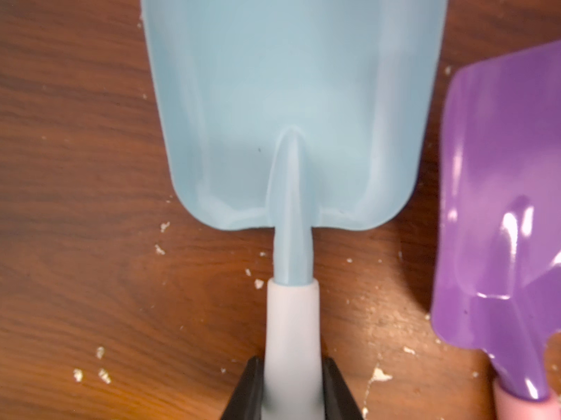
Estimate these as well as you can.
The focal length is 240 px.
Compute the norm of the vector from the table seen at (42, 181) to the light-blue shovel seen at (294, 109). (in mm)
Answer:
93 millimeters.
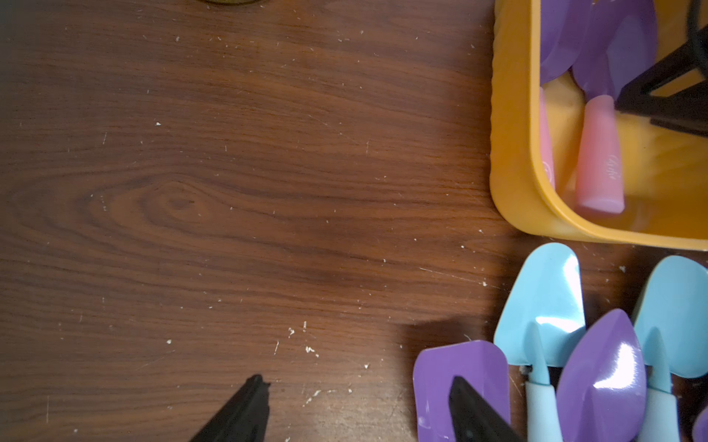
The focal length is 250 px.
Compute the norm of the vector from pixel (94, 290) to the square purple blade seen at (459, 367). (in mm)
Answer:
274 millimeters.
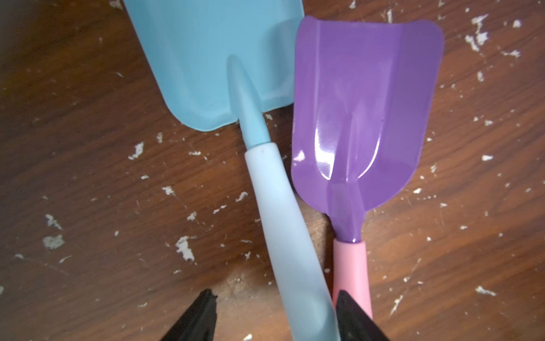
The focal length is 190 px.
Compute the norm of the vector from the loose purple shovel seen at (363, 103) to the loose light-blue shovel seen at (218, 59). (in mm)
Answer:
79 millimeters.
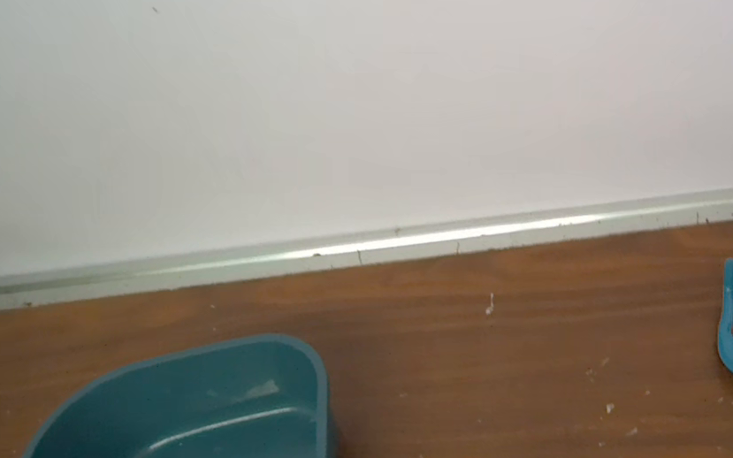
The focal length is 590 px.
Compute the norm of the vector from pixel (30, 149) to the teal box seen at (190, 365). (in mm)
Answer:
217 millimeters.
